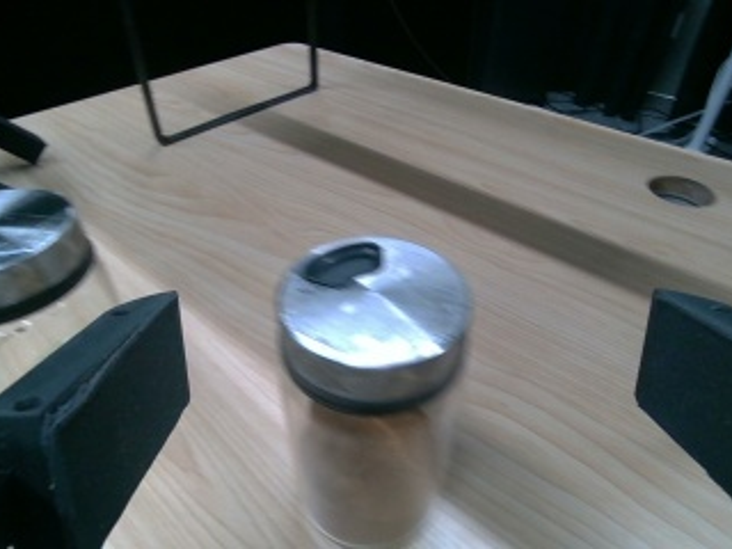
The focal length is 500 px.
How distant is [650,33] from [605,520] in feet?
6.923

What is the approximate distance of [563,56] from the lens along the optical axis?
207.9 cm

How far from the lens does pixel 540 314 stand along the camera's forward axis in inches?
11.62

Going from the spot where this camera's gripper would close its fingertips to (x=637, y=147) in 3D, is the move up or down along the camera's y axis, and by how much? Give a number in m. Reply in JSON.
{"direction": "up", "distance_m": 0.125}

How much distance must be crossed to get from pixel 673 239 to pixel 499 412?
20.8 cm

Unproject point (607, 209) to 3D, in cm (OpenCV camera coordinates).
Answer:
(18.5, -5.0, 38.1)

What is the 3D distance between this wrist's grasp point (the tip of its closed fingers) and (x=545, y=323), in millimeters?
203

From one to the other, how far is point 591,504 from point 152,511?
186mm

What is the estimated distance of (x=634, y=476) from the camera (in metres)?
0.221

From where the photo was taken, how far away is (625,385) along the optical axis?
257 millimetres

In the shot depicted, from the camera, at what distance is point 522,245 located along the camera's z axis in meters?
0.346

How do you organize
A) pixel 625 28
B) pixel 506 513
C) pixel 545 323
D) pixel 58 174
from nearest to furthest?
pixel 506 513 < pixel 545 323 < pixel 58 174 < pixel 625 28

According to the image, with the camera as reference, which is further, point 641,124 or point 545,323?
point 641,124

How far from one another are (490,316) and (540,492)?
0.105 metres

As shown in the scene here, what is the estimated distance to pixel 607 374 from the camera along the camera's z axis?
0.263 metres

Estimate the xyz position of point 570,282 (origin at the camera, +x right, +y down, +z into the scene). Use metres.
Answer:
(0.131, 0.005, 0.317)

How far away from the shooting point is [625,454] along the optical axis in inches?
9.01

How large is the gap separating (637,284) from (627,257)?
0.093 feet

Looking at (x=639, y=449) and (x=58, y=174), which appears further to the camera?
(x=58, y=174)

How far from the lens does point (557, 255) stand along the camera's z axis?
0.337 m

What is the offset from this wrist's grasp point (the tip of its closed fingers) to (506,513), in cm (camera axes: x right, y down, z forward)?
(5.1, 9.4, 9.6)

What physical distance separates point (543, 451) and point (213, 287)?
0.210m

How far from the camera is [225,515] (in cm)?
20.6

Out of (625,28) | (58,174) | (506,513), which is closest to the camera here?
(506,513)

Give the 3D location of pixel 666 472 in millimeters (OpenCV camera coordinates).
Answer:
(135, 89, 223)

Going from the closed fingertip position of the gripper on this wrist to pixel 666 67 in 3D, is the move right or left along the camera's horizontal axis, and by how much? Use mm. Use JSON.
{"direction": "right", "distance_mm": 1146}
